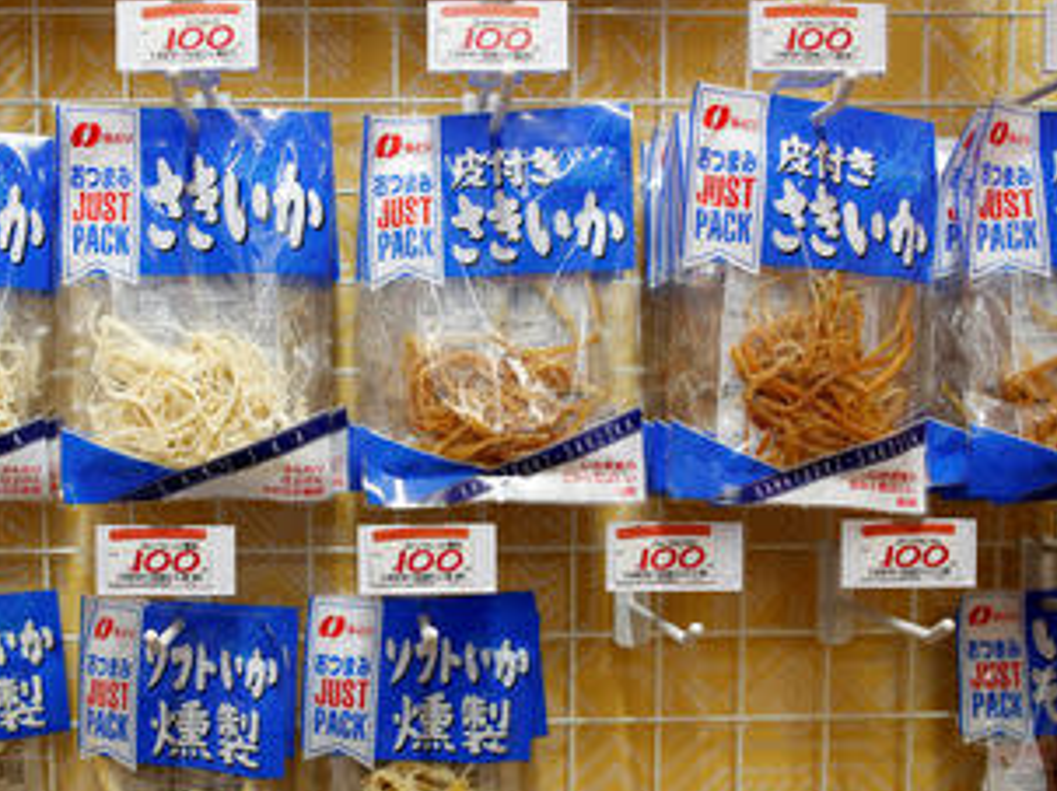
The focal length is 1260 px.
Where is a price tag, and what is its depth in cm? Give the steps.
Pixel: (495, 36)
Edge pixels: (428, 36), (565, 36)
Apparent span = 565 − 428 = 137 px
Actual span ≈ 6.0 cm
Depth = focal length × actual span ÷ apparent span = 1260 × 6.0 ÷ 137 = 55.2 cm
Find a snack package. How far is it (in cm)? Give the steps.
Pixel: (799, 306)
Edge pixels: (796, 502), (803, 103)
Apparent span = √((803 − 796)² + (502 − 103)²) = 399 px
Actual span ≈ 18.3 cm
Depth = focal length × actual span ÷ apparent span = 1260 × 18.3 ÷ 399 = 57.8 cm
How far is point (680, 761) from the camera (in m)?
0.68
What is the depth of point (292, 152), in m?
0.59
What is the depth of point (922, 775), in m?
0.68
